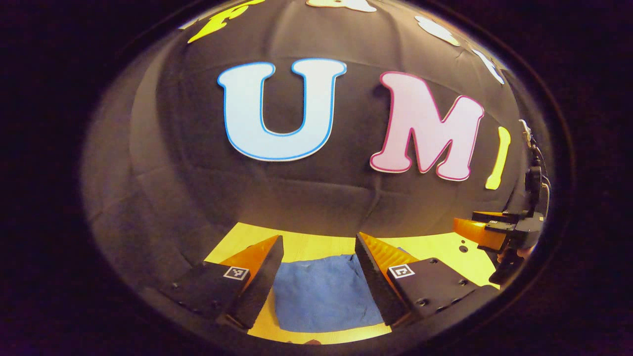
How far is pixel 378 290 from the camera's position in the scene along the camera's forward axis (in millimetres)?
68

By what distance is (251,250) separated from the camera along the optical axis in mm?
109

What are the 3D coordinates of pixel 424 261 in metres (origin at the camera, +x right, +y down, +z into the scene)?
(0.068, 0.057, 0.070)

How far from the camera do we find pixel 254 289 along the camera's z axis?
6.7cm

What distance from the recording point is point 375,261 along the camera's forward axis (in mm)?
91

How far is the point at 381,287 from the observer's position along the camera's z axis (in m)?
0.066

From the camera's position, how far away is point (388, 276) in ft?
0.224

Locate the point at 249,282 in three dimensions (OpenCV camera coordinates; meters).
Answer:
(-0.038, 0.065, 0.067)

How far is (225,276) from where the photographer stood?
63 mm

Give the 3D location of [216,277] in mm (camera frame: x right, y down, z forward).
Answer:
(-56, 61, 59)

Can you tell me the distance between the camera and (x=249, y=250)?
0.109 metres

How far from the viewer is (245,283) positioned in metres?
0.063
